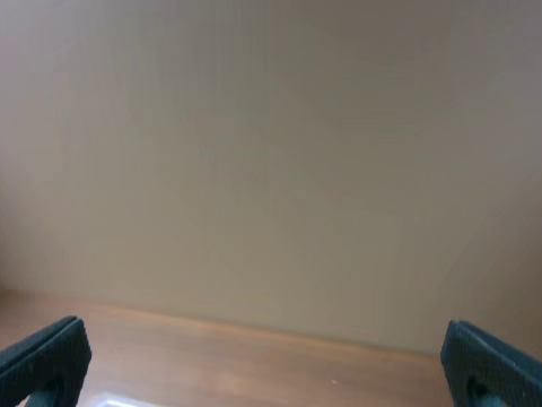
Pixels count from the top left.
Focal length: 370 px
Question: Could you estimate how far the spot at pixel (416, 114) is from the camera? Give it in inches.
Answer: 23.4 in.

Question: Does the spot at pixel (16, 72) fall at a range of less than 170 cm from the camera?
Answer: Yes.

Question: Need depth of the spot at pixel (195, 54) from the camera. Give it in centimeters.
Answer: 64.4 cm.

